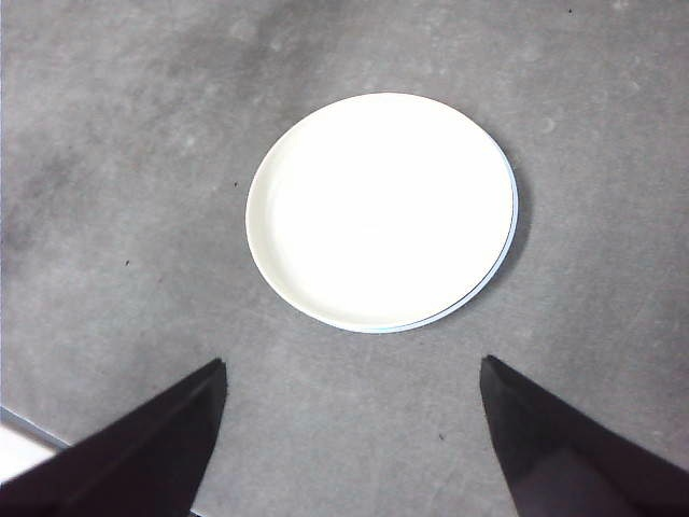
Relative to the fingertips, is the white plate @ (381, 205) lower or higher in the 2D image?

Higher.

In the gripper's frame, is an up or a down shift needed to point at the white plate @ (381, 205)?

Down.

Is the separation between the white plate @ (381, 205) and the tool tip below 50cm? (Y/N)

Y.

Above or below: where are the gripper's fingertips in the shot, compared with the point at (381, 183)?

Below.

